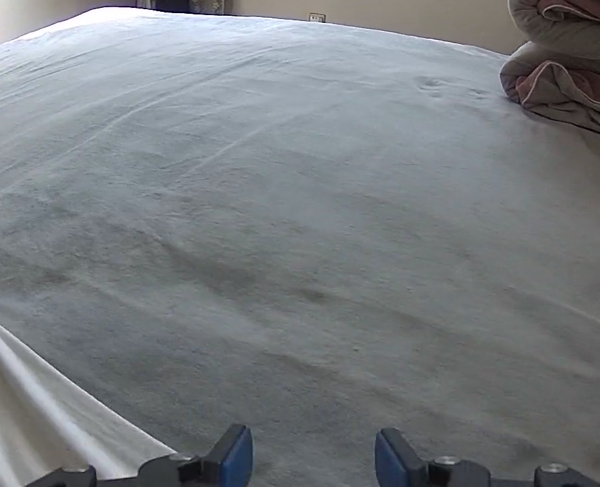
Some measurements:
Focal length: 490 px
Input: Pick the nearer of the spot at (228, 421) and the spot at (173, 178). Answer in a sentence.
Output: The spot at (228, 421) sits closer.
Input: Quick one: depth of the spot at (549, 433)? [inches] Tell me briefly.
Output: Roughly 7.9 inches from the viewpoint.
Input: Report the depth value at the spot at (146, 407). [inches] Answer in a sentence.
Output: I'd say 8.4 inches.
